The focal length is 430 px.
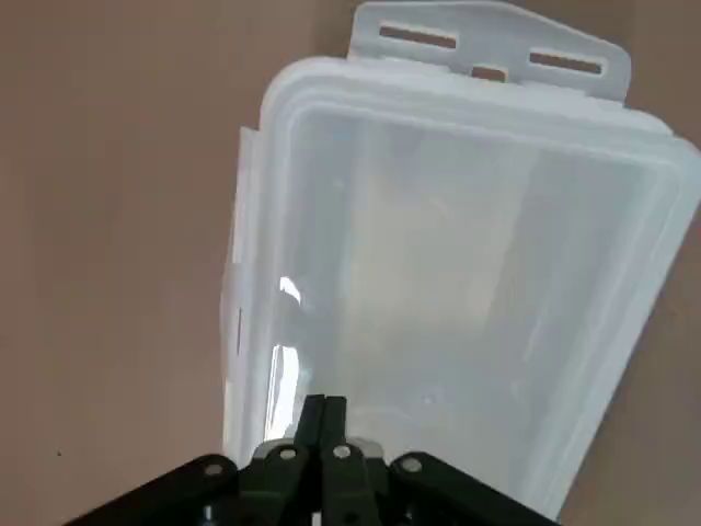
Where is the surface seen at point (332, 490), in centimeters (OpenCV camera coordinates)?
(-0.4, 4.7, 8.8)

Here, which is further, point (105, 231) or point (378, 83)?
point (105, 231)

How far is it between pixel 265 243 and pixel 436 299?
4.57 inches

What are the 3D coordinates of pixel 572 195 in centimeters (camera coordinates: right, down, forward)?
(10.8, -3.4, 20.7)

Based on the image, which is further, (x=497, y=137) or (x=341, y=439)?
(x=497, y=137)

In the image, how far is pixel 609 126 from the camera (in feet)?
0.473

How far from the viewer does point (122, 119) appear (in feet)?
0.839

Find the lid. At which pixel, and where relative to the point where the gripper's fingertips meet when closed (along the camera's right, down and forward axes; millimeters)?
(460, 251), offset (69, -62, 81)

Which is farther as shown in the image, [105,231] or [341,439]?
[105,231]

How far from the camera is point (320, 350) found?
0.254 metres

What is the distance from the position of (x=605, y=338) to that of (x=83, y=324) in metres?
0.335

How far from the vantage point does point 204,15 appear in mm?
235

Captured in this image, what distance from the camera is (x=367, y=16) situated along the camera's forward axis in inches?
5.55

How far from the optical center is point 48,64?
0.246 meters

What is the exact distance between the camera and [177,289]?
11.60 inches

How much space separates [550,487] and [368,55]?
0.234 m

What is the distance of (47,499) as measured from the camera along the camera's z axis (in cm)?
36.9

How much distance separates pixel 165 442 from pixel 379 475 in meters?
0.299
